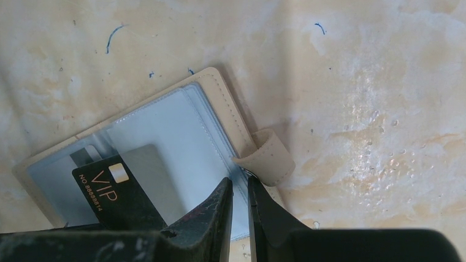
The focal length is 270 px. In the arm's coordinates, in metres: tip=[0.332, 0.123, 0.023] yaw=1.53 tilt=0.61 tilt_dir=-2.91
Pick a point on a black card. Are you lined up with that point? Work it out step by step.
Black card: at (122, 205)
Going straight down, the gripper lands at: (243, 177)
Error right in the picture ≈ -0.072 m
Error up in the picture ≈ -0.019 m
Picture right, in the arm's axes = (cos(yaw), sin(yaw)) = (cos(1.53), sin(1.53)) = (0.041, 0.999)
Picture up, in the arm's axes = (-sin(yaw), cos(yaw)) = (-0.999, 0.041)
Move = error right × picture right + error up × picture up = -0.072 × (0.041, 0.999) + (-0.019) × (-0.999, 0.041) = (0.016, -0.073) m
Target = tip + move = (0.332, 0.123) + (0.016, -0.073) = (0.348, 0.050) m
Length of the move = √(0.016² + (-0.073)²) = 0.075 m
Lined up (within 0.02 m)? 0.075 ≥ 0.02, so no
